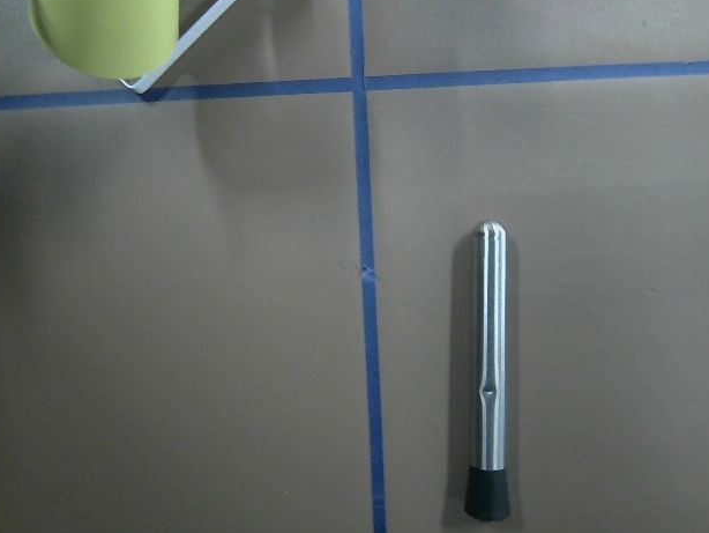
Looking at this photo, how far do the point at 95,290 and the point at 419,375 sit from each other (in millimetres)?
242

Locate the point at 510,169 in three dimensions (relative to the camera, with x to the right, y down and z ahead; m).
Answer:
(0.112, -0.070, 0.387)

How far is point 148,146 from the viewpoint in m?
0.38

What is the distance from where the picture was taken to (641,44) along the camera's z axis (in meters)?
0.39

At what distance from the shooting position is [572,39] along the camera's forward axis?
38.4cm

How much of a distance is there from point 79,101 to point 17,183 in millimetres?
73

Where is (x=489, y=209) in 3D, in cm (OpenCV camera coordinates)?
(9.7, -4.1, 38.8)

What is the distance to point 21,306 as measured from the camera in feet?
1.27

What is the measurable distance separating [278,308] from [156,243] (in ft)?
0.32

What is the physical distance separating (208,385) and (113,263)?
11.1cm

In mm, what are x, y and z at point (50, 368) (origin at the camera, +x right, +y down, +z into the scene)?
(-220, 74, 388)

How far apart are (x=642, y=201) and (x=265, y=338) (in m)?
0.29

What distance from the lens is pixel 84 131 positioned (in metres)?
0.38

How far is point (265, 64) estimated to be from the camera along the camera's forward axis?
382mm

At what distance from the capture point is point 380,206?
386 mm

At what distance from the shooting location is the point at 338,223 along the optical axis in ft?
1.27

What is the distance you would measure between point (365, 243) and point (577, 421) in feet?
0.67

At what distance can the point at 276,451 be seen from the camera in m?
0.39
